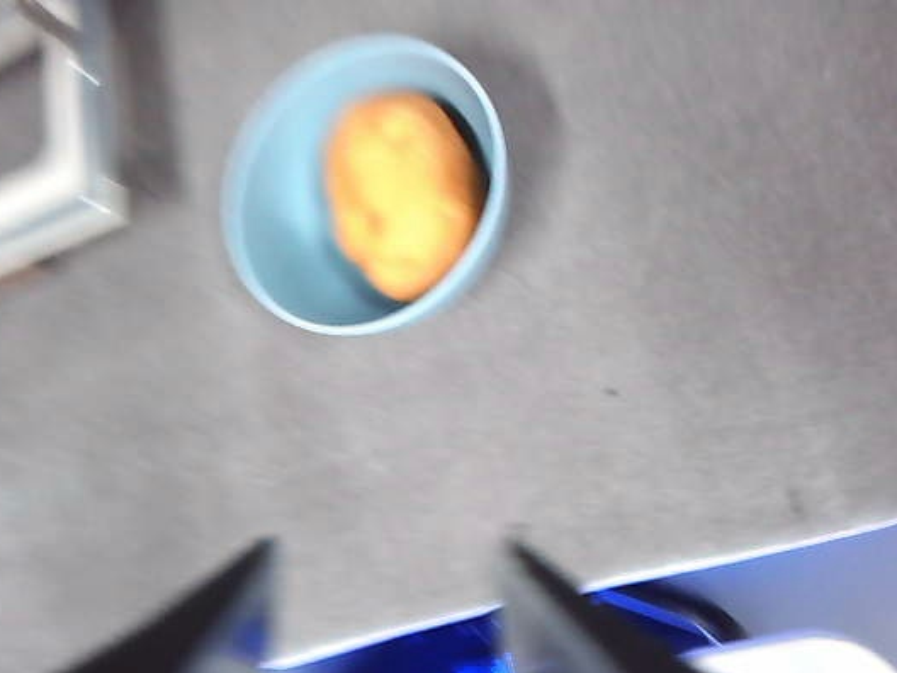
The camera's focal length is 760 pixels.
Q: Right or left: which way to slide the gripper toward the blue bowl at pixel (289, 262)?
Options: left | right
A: left
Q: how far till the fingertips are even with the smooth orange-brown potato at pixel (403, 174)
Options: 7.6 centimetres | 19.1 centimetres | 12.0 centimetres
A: 19.1 centimetres
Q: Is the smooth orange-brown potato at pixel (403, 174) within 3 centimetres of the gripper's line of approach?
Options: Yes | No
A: No
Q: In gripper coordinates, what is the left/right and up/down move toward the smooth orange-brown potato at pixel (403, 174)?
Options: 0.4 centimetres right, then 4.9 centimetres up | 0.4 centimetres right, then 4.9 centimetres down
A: 0.4 centimetres right, then 4.9 centimetres up
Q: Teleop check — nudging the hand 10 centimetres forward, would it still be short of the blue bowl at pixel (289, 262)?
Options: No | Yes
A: Yes
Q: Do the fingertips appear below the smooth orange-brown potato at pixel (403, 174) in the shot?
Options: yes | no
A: yes
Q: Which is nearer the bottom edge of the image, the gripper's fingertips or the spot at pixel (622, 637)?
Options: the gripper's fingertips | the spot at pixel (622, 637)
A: the spot at pixel (622, 637)
